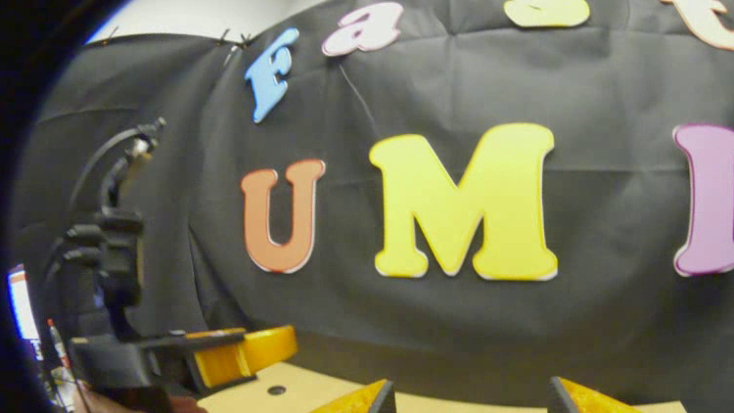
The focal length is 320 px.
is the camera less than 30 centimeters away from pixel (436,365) no
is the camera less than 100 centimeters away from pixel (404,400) yes
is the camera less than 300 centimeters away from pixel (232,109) yes
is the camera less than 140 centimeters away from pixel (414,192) yes
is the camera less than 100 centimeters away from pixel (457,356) yes
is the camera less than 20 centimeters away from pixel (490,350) no
